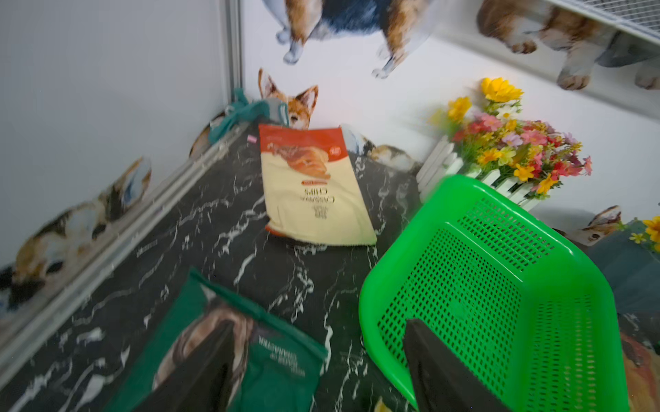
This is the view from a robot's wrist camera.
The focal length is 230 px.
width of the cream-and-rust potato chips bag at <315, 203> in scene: 18.8 centimeters.
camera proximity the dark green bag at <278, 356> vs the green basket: The dark green bag.
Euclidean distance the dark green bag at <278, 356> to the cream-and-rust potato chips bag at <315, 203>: 22.7 centimeters.
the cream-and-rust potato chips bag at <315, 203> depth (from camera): 41.8 centimeters.
